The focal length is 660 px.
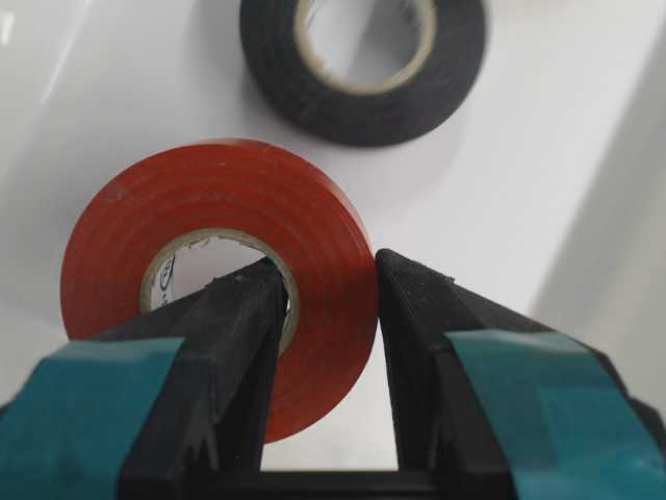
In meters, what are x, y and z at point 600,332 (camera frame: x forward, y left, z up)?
(0.196, -0.083, -0.026)

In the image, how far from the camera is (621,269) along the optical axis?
197 millimetres

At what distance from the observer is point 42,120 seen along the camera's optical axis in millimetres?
195

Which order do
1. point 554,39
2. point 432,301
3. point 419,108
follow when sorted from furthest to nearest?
point 554,39 → point 419,108 → point 432,301

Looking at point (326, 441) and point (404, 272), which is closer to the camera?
point (404, 272)

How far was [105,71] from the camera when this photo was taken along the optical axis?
0.640 ft

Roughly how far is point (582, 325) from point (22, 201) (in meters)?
0.17

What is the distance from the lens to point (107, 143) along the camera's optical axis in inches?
7.71

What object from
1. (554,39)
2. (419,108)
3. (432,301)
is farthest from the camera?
(554,39)

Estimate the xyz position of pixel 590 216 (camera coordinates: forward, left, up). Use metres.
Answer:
(0.200, -0.081, 0.009)

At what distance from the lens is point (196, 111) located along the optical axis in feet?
0.65

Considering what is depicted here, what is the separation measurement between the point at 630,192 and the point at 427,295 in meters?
0.11

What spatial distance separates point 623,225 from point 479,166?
0.05 meters

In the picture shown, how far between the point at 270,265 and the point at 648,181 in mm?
126

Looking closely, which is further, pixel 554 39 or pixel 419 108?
pixel 554 39

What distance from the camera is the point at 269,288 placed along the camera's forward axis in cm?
13.1

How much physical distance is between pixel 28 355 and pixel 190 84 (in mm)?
94

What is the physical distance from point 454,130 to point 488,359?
0.13m

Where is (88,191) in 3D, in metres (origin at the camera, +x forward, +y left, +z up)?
(0.196, 0.070, 0.016)

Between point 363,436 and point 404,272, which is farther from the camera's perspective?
point 363,436

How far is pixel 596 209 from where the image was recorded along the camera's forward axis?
200 millimetres

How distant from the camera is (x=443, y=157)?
0.20 metres

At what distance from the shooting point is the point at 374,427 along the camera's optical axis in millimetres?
202
